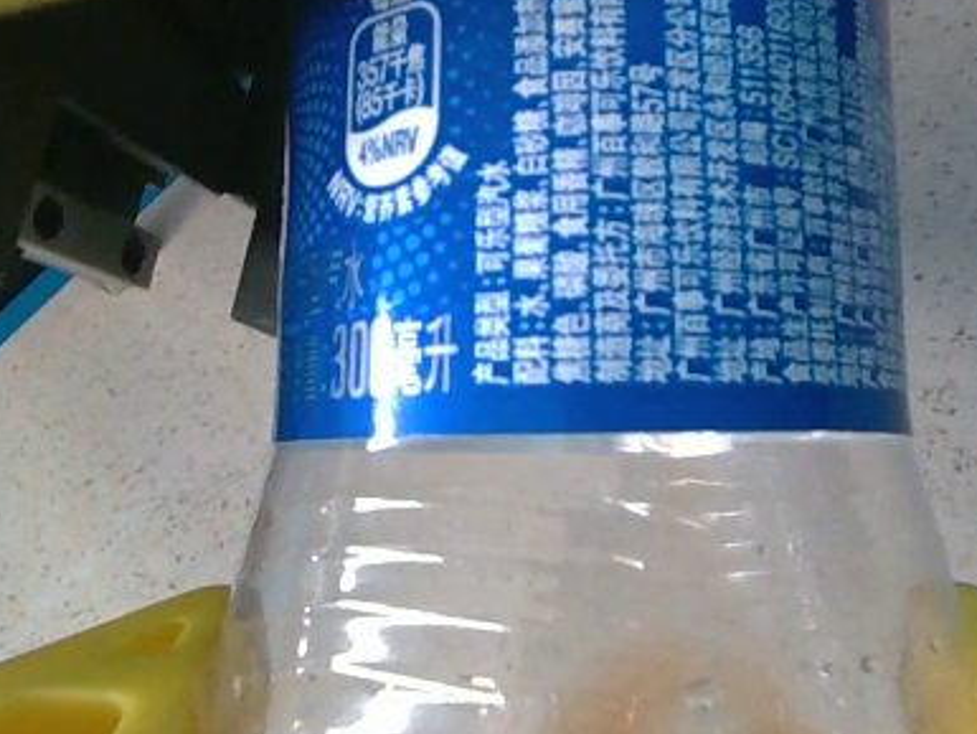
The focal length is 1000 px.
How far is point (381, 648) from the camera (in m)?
0.066
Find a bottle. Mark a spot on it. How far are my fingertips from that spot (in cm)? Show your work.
Where the fingertips would meet: at (586, 646), depth ≈ 9.3 cm
Bottle: at (595, 590), depth ≈ 6.5 cm
Forward = object depth - fingertip depth = 6.5 - 9.3 = -2.8 cm
Right of the fingertips ≈ 0.0 cm
Down from the fingertips ≈ -1.4 cm
Distance = √(forward² + right² + down²) = √((-2.8)² + 0.0² + (-1.4)²) = 3.1 cm
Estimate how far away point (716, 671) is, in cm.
6.3
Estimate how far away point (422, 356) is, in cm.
7.2
